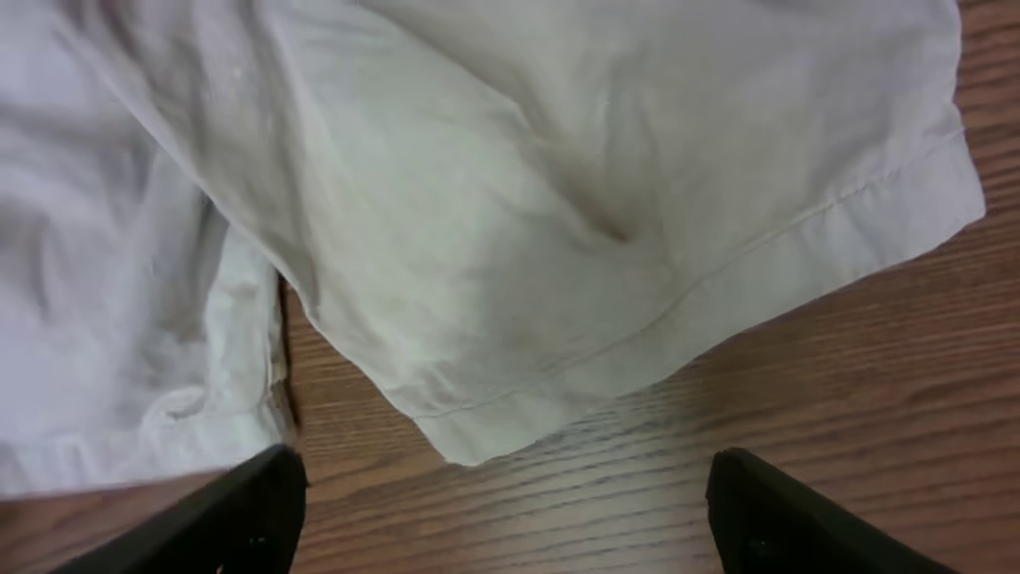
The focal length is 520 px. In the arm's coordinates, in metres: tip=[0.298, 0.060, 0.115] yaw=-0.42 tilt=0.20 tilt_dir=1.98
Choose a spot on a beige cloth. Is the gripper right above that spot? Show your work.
Beige cloth: at (547, 185)
Where the gripper would land: (552, 282)
Gap right in the image ≈ -0.002 m
Gap up in the image ≈ 0.039 m
Image right, in the arm's axes = (cos(yaw), sin(yaw)) = (cos(-0.42), sin(-0.42)) = (0.913, -0.408)
Image up, in the arm's axes = (-sin(yaw), cos(yaw)) = (0.408, 0.913)
Move = gap right × image right + gap up × image up = -0.002 × (0.913, -0.408) + 0.039 × (0.408, 0.913) = (0.014, 0.036) m
Goal = tip + move = (0.298, 0.060) + (0.014, 0.036) = (0.312, 0.096) m
Distance to move = √(0.014² + 0.036²) = 0.039 m
Lined up (within 0.02 m)? 0.039 ≥ 0.02, so no
